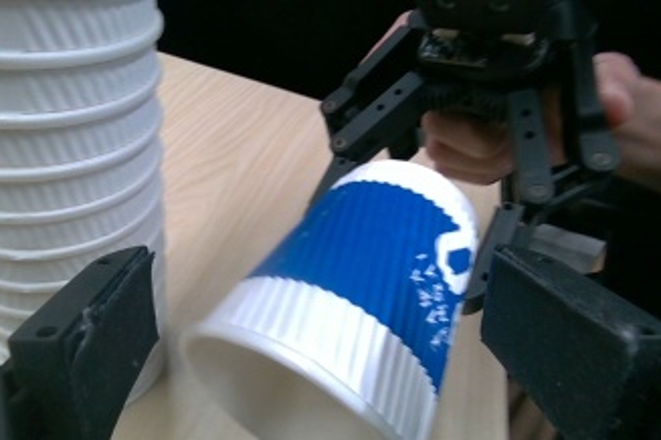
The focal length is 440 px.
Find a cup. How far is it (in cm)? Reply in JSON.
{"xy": [316, 352], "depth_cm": 9.7}
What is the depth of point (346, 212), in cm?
13.2
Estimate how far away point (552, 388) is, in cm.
7.5
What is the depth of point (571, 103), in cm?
15.8
